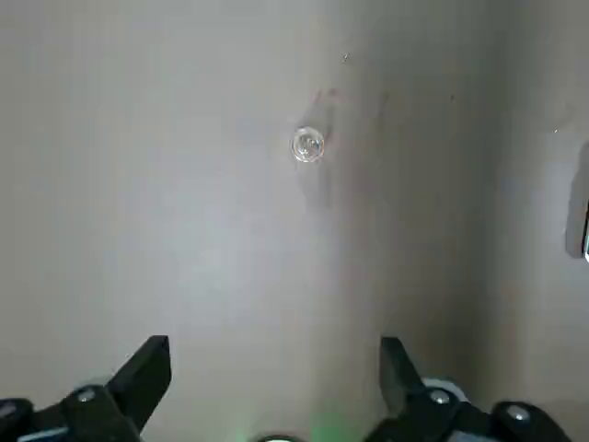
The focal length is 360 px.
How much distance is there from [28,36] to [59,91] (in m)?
0.086

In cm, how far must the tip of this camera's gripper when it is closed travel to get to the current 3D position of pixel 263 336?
51.4

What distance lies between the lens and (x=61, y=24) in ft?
1.758

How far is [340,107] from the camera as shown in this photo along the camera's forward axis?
0.569m

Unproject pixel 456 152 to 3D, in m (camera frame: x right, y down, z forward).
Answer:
(0.266, -0.122, 0.587)

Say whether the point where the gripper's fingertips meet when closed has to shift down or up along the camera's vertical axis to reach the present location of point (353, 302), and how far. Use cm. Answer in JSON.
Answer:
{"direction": "down", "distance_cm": 8.5}

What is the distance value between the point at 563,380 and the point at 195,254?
730mm

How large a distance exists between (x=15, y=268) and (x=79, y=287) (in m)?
0.112

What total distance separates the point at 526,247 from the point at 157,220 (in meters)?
0.640

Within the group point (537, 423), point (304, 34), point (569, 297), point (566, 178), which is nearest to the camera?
point (537, 423)

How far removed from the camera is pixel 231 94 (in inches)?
22.11

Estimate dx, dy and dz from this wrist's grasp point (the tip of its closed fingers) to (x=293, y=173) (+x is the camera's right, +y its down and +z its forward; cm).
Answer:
(0.3, -13.7, 43.3)

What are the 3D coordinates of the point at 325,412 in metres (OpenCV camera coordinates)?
(0.056, 0.357, 0.679)

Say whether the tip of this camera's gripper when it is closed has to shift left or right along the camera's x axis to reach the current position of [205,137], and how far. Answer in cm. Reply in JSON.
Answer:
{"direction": "left", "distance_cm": 13.7}

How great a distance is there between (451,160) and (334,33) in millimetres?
277

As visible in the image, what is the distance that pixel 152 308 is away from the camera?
0.631 metres

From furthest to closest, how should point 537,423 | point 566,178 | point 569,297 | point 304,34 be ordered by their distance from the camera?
point 569,297 > point 566,178 > point 304,34 > point 537,423

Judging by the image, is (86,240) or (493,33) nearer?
(493,33)

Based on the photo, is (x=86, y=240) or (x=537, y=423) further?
(x=86, y=240)

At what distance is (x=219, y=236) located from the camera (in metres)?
0.607

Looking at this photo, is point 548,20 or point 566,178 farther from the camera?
point 566,178

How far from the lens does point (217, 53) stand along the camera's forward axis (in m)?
0.549

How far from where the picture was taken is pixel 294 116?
1.872 feet

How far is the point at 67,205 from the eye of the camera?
1.939 feet

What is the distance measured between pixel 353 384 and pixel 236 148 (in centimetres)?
47.9

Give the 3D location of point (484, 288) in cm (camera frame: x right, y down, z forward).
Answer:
(33.8, 11.2, 63.6)

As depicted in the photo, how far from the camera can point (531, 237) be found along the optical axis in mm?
619
